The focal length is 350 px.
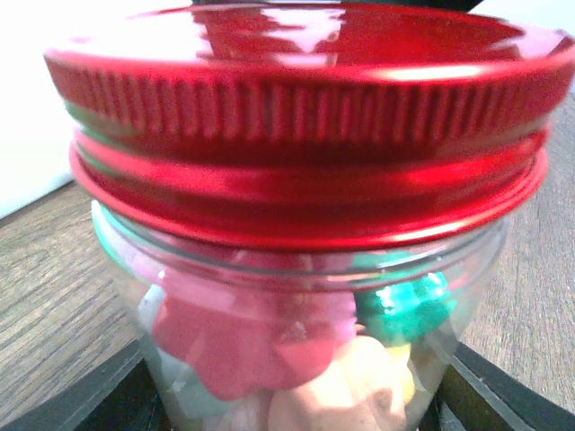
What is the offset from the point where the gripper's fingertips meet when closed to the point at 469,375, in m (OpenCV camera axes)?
(0.032, -0.006, -0.031)

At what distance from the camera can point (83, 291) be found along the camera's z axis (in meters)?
0.156

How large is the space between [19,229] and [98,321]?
8.8 centimetres

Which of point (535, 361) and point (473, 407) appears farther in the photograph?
point (535, 361)

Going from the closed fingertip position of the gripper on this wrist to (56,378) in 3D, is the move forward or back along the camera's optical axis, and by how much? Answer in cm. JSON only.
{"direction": "forward", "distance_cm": 2.9}

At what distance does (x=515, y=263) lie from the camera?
0.177 metres

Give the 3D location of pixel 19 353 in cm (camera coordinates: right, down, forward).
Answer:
(-10.3, 5.1, 13.2)

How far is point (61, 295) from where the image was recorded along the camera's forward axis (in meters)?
0.153

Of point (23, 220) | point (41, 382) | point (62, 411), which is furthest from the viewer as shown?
point (23, 220)

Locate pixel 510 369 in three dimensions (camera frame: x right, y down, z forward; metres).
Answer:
(0.083, 0.057, 0.131)

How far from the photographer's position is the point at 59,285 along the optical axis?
158 millimetres

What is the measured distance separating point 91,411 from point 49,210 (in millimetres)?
182

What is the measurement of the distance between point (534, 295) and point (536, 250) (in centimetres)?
3.5

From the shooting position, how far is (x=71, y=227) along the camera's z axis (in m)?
0.190

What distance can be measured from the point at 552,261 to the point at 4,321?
0.837ft

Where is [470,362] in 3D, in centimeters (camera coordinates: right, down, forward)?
(3.5, 2.8, 6.8)

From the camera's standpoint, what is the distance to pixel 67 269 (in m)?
0.165

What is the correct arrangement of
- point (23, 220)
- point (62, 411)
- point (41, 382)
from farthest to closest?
point (23, 220) > point (41, 382) > point (62, 411)

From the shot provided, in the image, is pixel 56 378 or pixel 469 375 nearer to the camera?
pixel 469 375

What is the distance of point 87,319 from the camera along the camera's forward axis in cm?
14.4

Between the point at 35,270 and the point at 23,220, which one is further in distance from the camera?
the point at 23,220

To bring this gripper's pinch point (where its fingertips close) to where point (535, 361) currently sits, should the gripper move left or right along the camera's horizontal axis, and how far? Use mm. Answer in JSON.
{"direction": "right", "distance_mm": 94}

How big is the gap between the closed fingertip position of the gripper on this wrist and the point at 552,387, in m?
0.103

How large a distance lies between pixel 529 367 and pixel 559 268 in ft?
0.224

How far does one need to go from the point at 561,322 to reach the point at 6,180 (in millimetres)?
286

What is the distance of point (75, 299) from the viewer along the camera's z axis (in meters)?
0.152

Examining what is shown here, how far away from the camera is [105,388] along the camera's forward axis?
0.062 meters
